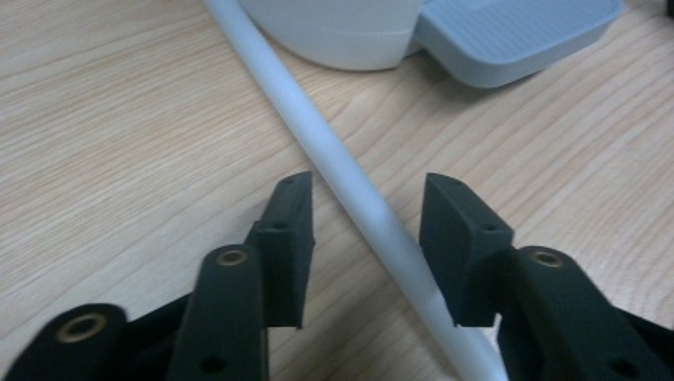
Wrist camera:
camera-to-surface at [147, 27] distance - 15cm
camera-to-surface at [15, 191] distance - 12cm
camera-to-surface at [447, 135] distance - 13cm
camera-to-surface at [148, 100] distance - 13cm
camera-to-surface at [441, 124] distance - 14cm
